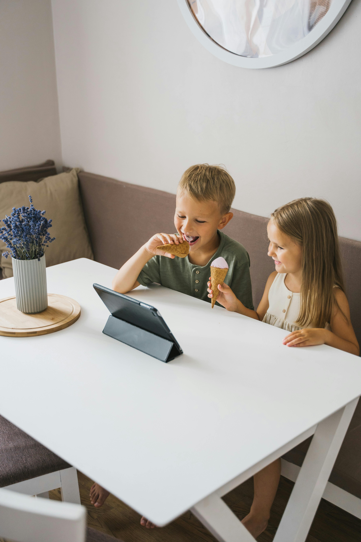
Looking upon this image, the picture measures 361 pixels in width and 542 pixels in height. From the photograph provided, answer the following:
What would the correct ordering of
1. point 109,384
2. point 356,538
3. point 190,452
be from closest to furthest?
point 190,452 < point 109,384 < point 356,538

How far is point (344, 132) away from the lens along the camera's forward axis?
5.65 ft

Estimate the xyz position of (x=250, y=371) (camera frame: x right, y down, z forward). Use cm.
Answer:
(17, 24, 108)

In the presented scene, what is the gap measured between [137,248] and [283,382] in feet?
5.22

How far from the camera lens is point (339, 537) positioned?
1490 mm

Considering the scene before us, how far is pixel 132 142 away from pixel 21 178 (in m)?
0.75

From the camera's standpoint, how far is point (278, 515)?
1556mm

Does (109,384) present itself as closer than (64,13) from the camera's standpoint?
Yes

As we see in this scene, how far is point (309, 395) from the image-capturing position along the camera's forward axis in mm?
991

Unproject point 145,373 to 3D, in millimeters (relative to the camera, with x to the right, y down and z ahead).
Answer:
(-82, 243, 1059)

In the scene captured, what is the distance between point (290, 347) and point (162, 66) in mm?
1688

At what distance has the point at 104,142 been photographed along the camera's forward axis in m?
2.70

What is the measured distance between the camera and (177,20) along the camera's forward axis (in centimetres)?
213

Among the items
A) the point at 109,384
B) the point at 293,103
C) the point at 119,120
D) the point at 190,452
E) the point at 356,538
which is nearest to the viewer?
the point at 190,452

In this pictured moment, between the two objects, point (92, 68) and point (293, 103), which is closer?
point (293, 103)

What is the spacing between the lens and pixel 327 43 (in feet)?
5.55

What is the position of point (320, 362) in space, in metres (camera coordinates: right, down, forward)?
(0.35, 0.23, 1.13)

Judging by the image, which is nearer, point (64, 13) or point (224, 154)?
point (224, 154)

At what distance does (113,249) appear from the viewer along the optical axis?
2.67m

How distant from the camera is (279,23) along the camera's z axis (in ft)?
5.81

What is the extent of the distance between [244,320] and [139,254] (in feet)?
1.37

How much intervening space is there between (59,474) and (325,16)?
1.75 meters

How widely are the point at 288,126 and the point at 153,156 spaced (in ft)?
2.73
